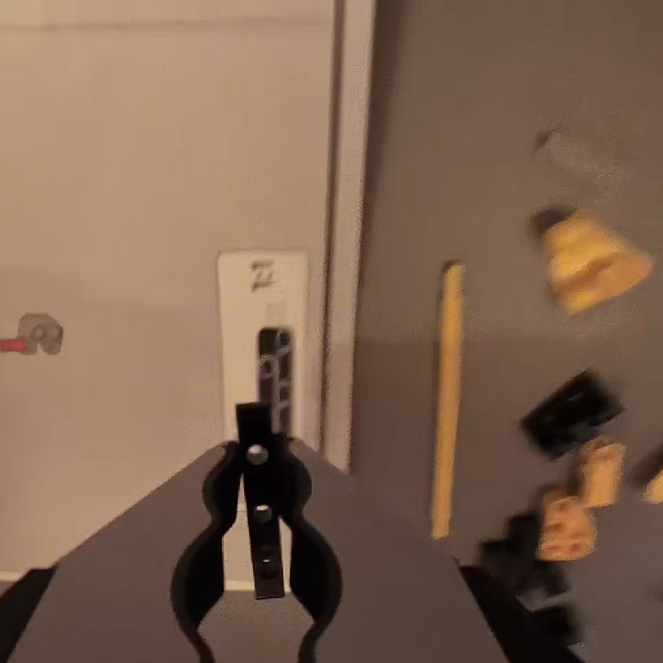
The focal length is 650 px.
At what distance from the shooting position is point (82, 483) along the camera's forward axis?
0.197 metres

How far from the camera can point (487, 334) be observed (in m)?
0.198

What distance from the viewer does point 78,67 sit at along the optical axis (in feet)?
0.539

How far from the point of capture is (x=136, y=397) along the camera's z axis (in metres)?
0.190

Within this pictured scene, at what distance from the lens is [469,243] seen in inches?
7.51

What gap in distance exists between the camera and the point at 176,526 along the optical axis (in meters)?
0.097

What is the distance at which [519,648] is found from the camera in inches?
3.02

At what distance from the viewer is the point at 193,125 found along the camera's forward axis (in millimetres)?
170
